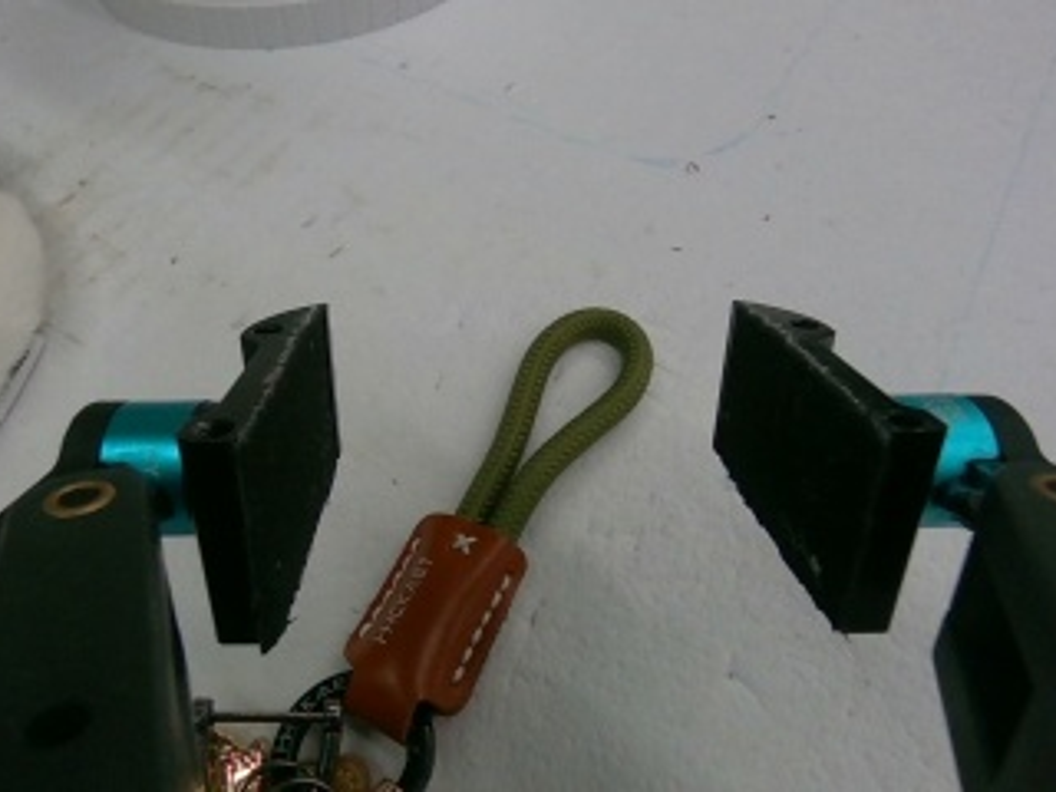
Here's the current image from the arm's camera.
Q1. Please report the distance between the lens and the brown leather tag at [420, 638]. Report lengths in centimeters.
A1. 12.2

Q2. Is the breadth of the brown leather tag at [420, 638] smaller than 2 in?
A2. Yes.

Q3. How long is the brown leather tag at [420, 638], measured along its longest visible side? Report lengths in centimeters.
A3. 3.8

